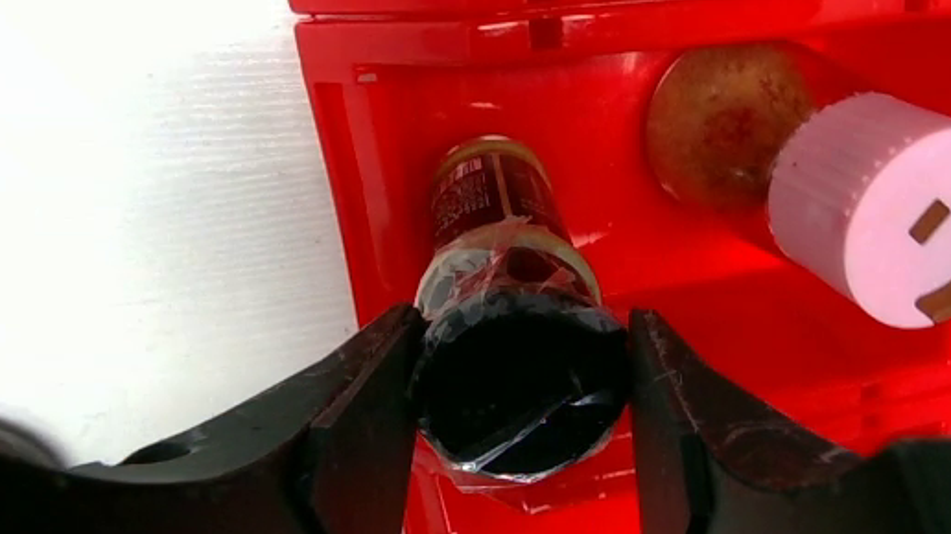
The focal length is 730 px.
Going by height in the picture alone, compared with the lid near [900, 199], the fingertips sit lower.
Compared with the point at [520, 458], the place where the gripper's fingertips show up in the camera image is higher.
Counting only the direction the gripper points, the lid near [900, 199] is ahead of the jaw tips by 21 millimetres.
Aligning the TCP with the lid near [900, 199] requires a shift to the right.
